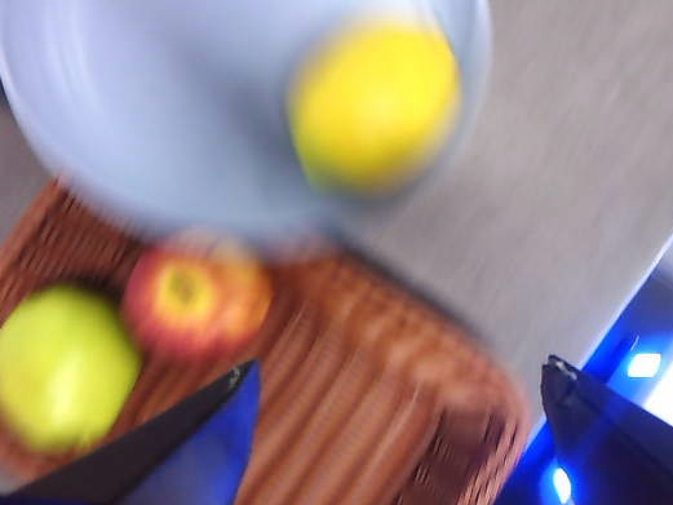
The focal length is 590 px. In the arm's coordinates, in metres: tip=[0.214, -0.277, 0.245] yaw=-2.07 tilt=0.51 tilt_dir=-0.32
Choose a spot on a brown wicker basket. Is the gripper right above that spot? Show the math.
Brown wicker basket: pixel (390, 433)
Going straight down, the gripper lands at: (442, 356)
Gap right in the picture ≈ -0.032 m
Gap up in the picture ≈ -0.045 m
Picture right, in the arm's axes = (cos(yaw), sin(yaw)) = (cos(-2.07), sin(-2.07)) = (-0.479, -0.878)
Picture up, in the arm's axes = (-sin(yaw), cos(yaw)) = (0.878, -0.479)
Move = gap right * picture right + gap up * picture up = -0.032 * (-0.479, -0.878) + (-0.045) * (0.878, -0.479) = (-0.024, 0.050) m
Goal = tip + move = (0.214, -0.277) + (-0.024, 0.050) = (0.190, -0.227) m
Distance to move = sqrt((-0.024)^2 + 0.050^2) = 0.055 m
Lined up (within 0.02 m)? 0.055 >= 0.02, so no
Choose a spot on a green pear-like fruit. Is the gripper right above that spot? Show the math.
Green pear-like fruit: pixel (63, 358)
Going straight down, the gripper lands at: (442, 356)
Gap right in the picture ≈ -0.192 m
Gap up in the picture ≈ 0.002 m
Picture right, in the arm's axes = (cos(yaw), sin(yaw)) = (cos(-2.07), sin(-2.07)) = (-0.479, -0.878)
Picture up, in the arm's axes = (-sin(yaw), cos(yaw)) = (0.878, -0.479)
Move = gap right * picture right + gap up * picture up = -0.192 * (-0.479, -0.878) + 0.002 * (0.878, -0.479) = (0.094, 0.168) m
Goal = tip + move = (0.214, -0.277) + (0.094, 0.168) = (0.308, -0.109) m
Distance to move = sqrt(0.094^2 + 0.168^2) = 0.193 m
Lined up (within 0.02 m)? 0.193 >= 0.02, so no
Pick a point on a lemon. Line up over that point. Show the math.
Lemon: pixel (373, 97)
Going straight down, the gripper lands at: (442, 356)
Gap right in the picture ≈ -0.020 m
Gap up in the picture ≈ 0.105 m
Picture right, in the arm's axes = (cos(yaw), sin(yaw)) = (cos(-2.07), sin(-2.07)) = (-0.479, -0.878)
Picture up, in the arm's axes = (-sin(yaw), cos(yaw)) = (0.878, -0.479)
Move = gap right * picture right + gap up * picture up = -0.020 * (-0.479, -0.878) + 0.105 * (0.878, -0.479) = (0.102, -0.033) m
Goal = tip + move = (0.214, -0.277) + (0.102, -0.033) = (0.316, -0.310) m
Distance to move = sqrt(0.102^2 + (-0.033)^2) = 0.107 m
Lined up already (within 0.02 m)? 0.107 >= 0.02, so no
